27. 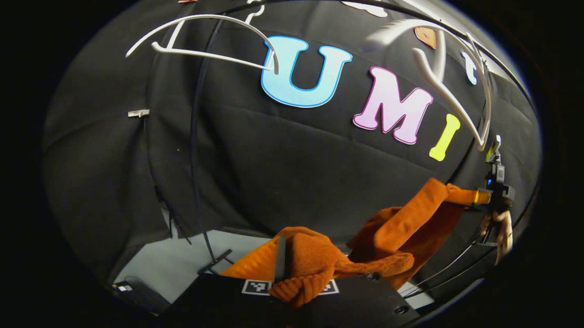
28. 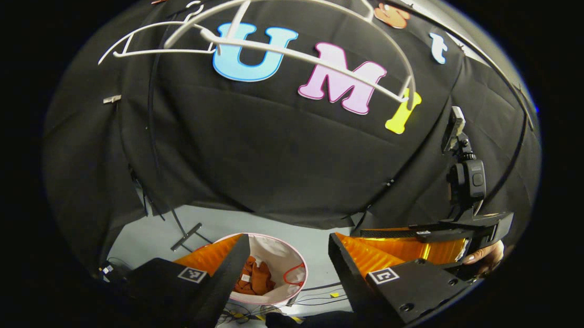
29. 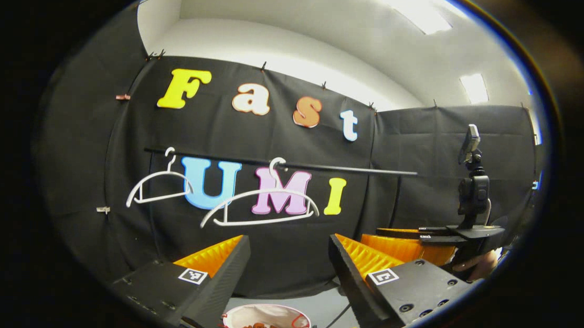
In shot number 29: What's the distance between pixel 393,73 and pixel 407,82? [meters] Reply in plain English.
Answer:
In the real scene, pixel 393,73 and pixel 407,82 are separated by 0.359 meters, point to point.
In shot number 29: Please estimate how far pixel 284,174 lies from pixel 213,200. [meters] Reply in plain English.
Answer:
distance from pixel 284,174 to pixel 213,200 is roughly 0.443 meters
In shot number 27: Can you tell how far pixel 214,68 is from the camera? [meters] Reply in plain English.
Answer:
The camera sees pixel 214,68 at a depth of 0.511 meters.
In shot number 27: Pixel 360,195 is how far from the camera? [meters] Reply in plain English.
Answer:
The depth of pixel 360,195 is 0.802 meters.
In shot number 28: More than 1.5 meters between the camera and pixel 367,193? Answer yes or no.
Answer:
No.
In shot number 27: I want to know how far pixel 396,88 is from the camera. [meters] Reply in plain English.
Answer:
Pixel 396,88 sits 0.521 meters from the camera.
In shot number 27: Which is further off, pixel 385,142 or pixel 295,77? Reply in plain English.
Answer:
Of pixel 385,142 and pixel 295,77, the one farther from the camera is pixel 385,142.
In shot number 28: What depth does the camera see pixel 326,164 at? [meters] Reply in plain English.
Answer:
In camera coordinates, pixel 326,164 has a depth of 0.868 meters.
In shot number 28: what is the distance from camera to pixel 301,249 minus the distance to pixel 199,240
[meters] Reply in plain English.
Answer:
The distance from the camera to pixel 301,249 exceeds that to pixel 199,240 by 0.157 meters.
